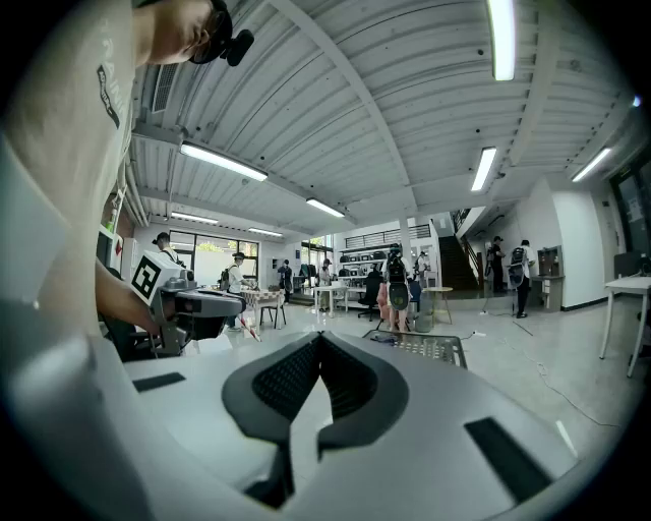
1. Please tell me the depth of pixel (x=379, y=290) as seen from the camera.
Depth: 2.87 m.
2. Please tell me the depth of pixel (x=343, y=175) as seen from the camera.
Depth: 2.57 m.
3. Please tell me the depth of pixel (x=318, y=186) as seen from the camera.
Depth: 2.93 m.
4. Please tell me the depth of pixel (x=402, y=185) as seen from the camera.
Depth: 2.62 m.
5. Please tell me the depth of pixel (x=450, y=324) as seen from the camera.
Depth: 2.37 m.
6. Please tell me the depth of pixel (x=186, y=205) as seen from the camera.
Depth: 2.69 m.
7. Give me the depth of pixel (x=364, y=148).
The camera is 1.89 m from pixel (x=364, y=148).
